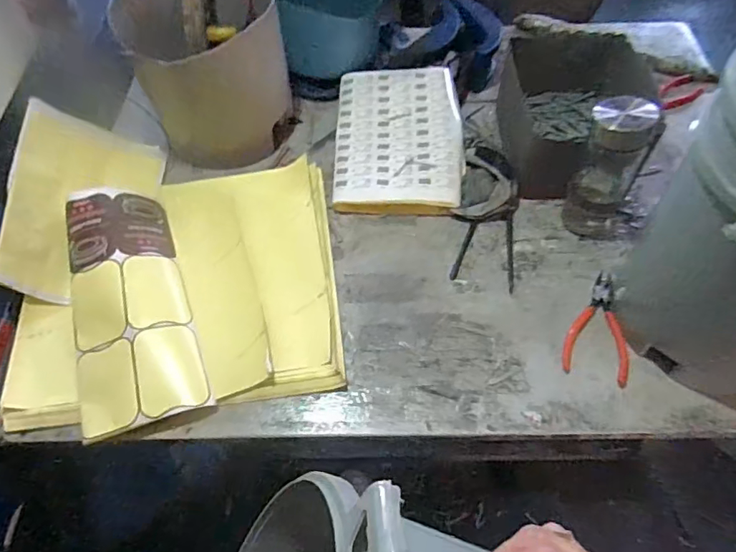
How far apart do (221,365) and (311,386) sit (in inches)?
4.38

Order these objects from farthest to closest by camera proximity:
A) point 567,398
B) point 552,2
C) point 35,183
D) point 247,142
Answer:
point 552,2 → point 247,142 → point 35,183 → point 567,398

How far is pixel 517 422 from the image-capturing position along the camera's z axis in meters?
0.581

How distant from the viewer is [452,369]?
62.5 centimetres

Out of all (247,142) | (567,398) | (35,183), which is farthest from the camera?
(247,142)

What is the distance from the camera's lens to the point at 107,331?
24.59 inches

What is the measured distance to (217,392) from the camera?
60.4cm

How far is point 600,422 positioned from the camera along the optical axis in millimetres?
585

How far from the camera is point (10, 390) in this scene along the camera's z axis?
23.76 inches

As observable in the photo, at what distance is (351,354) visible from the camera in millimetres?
639

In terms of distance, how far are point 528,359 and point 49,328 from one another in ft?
1.945

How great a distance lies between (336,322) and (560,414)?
28.0cm

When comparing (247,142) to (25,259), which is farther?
(247,142)

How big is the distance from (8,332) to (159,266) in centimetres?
18.8

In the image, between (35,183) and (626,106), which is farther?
(35,183)

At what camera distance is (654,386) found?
0.601m

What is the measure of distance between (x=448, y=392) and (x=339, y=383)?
0.417ft

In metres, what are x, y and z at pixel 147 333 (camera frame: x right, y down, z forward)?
(-0.261, 0.069, 0.622)

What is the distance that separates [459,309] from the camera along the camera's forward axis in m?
0.677

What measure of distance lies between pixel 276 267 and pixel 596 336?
413mm

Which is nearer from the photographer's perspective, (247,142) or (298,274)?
(298,274)

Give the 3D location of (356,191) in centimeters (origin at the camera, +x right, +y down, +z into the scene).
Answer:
(-1.6, -12.1, 76.8)

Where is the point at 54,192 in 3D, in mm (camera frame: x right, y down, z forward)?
(-417, -110, 705)
